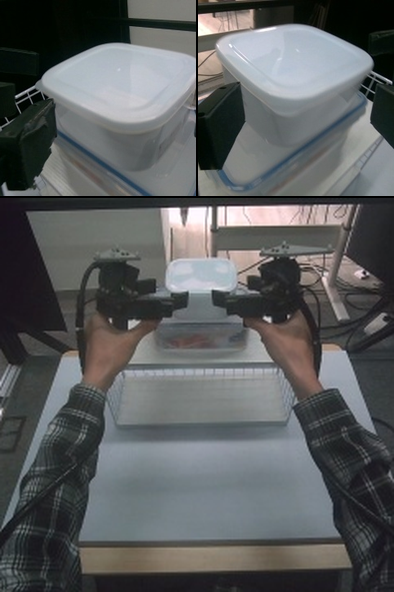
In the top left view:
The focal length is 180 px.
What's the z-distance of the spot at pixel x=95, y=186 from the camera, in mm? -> 210
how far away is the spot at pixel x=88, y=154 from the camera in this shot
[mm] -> 173
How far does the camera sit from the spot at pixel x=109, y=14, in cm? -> 124.7
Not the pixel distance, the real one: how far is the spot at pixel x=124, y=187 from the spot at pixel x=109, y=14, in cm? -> 129.1
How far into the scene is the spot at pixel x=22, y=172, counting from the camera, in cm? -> 6.7
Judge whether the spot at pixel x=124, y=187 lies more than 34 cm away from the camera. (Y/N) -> N
